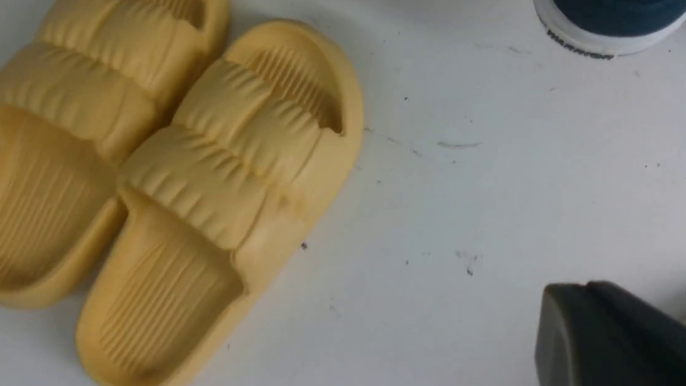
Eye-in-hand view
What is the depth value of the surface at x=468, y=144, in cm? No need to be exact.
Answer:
Around 34 cm.
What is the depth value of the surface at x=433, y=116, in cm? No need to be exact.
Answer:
Around 35 cm.
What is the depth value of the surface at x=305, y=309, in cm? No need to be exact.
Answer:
Around 35 cm.
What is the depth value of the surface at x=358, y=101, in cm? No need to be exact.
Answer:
Around 34 cm.
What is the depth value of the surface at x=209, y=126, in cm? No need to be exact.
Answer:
Around 31 cm.
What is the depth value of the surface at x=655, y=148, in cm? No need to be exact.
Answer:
Around 32 cm.
